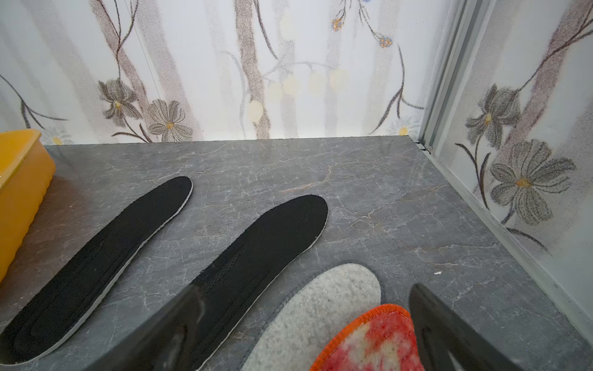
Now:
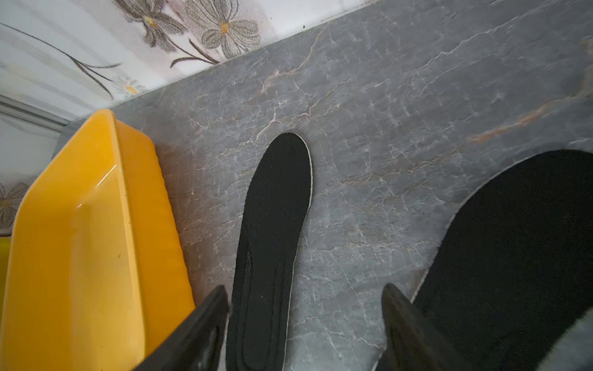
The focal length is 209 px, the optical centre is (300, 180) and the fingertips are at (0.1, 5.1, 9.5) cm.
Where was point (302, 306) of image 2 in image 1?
[132, 279]
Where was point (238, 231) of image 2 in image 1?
[102, 232]
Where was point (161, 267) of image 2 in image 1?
out of view
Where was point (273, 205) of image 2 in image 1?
[147, 211]
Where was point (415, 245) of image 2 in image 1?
[236, 235]
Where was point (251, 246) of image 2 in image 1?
[109, 237]
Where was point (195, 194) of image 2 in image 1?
[73, 207]
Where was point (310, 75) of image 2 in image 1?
[213, 157]
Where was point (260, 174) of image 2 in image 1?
[148, 195]
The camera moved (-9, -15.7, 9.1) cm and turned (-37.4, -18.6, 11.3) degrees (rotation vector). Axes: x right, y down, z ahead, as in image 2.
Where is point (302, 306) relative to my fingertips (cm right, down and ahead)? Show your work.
Match in image 1: (132, 279)
Lens distortion: small
Corrected for the turn = (132, 279) rotated by (37.4, 18.6, -11.3) degrees = (238, 149)
Parallax in y = 149 - 306 = -157 px
Pixels from centre = 149 - 180 = -31 px
Depth = (focal length * move down - pixels from centre * move ahead) / parallax = (209 * (-15.7) - (-31) * 9.1) / (-157) = (-3281.3 - (-282.1)) / (-157) = -2999.2 / (-157) = 19.1 cm
Right of the camera: about 0.2 cm
Down from the camera: about 10.8 cm
From the fingertips = (right, down, depth) - fingertips = (0.2, 10.8, 19.1) - (0.1, 5.1, 9.5) = (0.1, 5.7, 9.6) cm
Between the fingers? no
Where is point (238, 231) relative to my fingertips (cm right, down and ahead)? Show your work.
Match in image 1: (102, 232)
Lens distortion: small
Corrected for the turn = (102, 232) rotated by (37.4, 18.6, -11.3) degrees = (201, 119)
Parallax in y = 119 - 231 = -112 px
Pixels from centre = 119 - 180 = -61 px
Depth = (focal length * move down - pixels from centre * move ahead) / parallax = (209 * (-15.7) - (-61) * 9.1) / (-112) = (-3281.3 - (-555.1)) / (-112) = -2726.2 / (-112) = 24.3 cm
Right of the camera: about -7.2 cm
Down from the camera: about 5.6 cm
From the fingertips = (right, down, depth) - fingertips = (-7.2, 5.6, 24.3) - (0.1, 5.1, 9.5) = (-7.3, 0.5, 14.8) cm
Between the fingers? no
